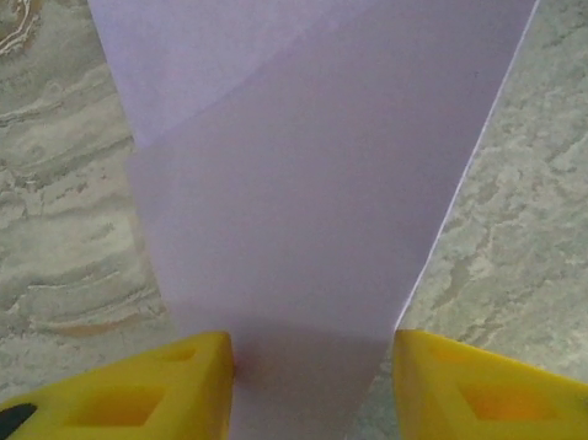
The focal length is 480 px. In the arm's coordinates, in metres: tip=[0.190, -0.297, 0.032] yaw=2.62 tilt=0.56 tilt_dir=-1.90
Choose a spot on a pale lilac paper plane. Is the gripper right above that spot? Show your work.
Pale lilac paper plane: at (293, 200)
Spot straight below the gripper: (318, 341)
Error right in the image ≈ -0.005 m
Error up in the image ≈ 0.031 m
Image right, in the arm's axes = (cos(yaw), sin(yaw)) = (cos(2.62), sin(2.62)) = (-0.867, 0.498)
Image up, in the arm's axes = (-sin(yaw), cos(yaw)) = (-0.498, -0.867)
Move = error right × image right + error up × image up = -0.005 × (-0.867, 0.498) + 0.031 × (-0.498, -0.867) = (-0.011, -0.029) m
Goal = tip + move = (0.190, -0.297) + (-0.011, -0.029) = (0.179, -0.326) m
Length of the move = √((-0.011)² + (-0.029)²) = 0.031 m
Lined up (within 0.02 m)? 0.031 ≥ 0.02, so no
